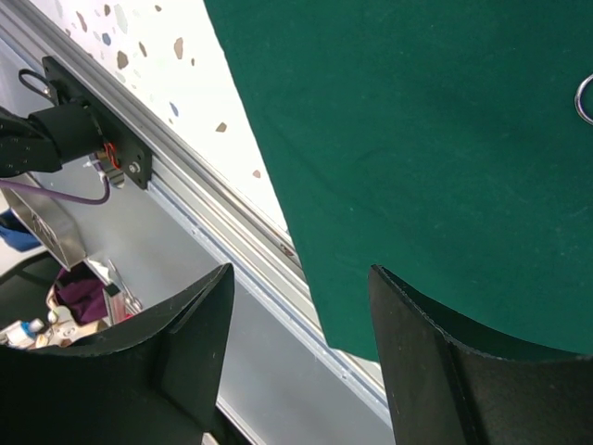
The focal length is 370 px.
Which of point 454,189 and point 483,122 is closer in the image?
point 483,122

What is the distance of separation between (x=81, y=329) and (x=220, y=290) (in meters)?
2.065

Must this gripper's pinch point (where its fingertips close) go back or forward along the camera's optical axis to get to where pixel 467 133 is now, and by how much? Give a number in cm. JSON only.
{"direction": "forward", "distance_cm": 4.4}

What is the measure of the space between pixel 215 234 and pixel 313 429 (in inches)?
12.82

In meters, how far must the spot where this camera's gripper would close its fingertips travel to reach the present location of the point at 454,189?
0.117

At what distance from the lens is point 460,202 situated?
21.5 cm

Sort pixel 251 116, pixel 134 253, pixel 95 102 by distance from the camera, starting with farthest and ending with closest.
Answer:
pixel 134 253
pixel 95 102
pixel 251 116

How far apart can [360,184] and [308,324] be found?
197 millimetres

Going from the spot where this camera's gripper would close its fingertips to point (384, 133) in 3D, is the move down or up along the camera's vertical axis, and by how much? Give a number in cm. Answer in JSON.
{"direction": "up", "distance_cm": 7.6}

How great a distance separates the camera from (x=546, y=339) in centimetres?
22.4

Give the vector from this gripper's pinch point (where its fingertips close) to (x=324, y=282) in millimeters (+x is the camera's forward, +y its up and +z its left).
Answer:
(187, -32, -21)

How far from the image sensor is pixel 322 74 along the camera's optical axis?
229mm

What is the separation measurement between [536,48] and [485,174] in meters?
0.064

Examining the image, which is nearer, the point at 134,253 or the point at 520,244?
the point at 520,244

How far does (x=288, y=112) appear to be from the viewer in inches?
10.30

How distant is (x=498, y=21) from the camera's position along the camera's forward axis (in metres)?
0.161

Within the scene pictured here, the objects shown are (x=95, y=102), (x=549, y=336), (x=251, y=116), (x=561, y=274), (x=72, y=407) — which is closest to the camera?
(x=72, y=407)

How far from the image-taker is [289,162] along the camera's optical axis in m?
0.287

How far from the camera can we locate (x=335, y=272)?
1.044ft

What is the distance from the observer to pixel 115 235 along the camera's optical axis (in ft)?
2.109

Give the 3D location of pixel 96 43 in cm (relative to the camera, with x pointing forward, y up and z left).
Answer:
(37.7, 19.4, 21.7)

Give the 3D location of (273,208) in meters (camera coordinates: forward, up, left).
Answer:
(0.332, 0.018, 0.027)

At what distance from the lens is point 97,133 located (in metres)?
0.433

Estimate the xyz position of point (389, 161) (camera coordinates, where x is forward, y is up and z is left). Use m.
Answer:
(0.231, 0.042, -0.054)

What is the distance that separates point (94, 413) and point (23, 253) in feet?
8.705

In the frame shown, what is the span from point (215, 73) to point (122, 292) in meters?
0.657
